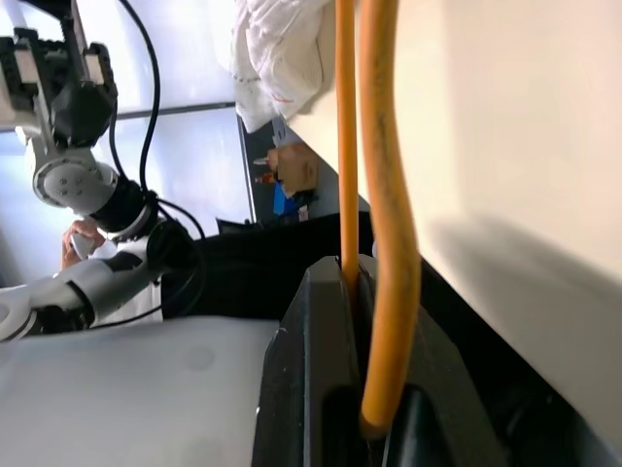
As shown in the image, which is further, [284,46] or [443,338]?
[284,46]

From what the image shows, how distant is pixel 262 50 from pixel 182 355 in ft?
0.754

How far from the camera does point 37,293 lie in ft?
1.217

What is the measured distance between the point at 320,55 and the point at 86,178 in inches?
9.73

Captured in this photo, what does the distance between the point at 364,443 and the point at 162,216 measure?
426 millimetres

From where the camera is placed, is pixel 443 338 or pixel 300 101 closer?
pixel 443 338

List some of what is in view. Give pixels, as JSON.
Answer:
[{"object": "wire", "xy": [389, 194]}]

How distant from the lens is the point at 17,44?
0.274 m

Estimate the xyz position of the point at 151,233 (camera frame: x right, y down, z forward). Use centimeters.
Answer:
(-17.6, 0.2, 43.2)

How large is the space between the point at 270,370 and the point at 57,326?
38.7 cm

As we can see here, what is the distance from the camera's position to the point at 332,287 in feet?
0.239

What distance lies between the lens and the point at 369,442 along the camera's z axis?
62 millimetres

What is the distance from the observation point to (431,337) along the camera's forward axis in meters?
0.066

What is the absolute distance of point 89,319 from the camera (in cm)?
39.3

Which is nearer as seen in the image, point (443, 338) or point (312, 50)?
point (443, 338)

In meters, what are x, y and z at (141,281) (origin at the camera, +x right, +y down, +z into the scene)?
(-0.188, 0.056, 0.435)

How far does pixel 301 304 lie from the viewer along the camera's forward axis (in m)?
0.072

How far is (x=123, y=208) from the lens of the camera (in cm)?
40.8
